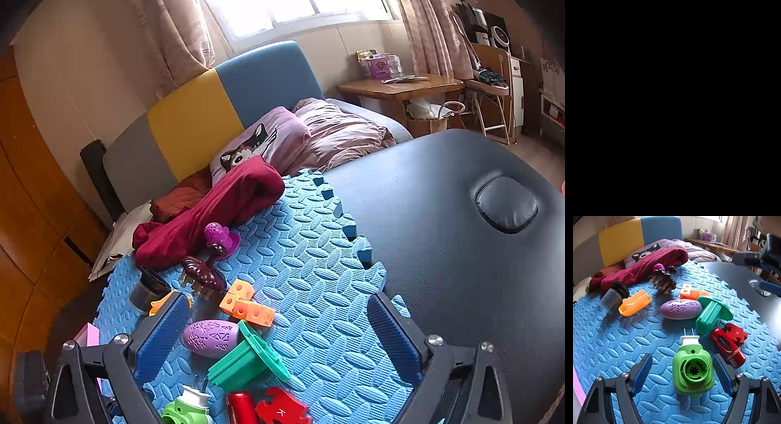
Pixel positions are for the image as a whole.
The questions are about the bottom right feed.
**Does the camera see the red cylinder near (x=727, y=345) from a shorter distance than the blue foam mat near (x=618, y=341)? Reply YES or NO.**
YES

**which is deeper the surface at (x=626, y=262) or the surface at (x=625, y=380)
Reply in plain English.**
The surface at (x=626, y=262) is the more distant one.

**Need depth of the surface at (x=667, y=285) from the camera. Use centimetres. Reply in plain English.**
It's 19.8 centimetres away.

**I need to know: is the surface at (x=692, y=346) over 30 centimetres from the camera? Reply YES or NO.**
NO

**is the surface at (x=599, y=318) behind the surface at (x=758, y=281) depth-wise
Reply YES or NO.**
NO

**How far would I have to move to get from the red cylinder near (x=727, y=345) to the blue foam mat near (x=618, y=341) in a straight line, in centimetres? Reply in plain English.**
It comes to 18.3 centimetres.

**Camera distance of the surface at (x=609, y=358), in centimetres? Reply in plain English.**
Roughly 13.6 centimetres from the viewpoint.

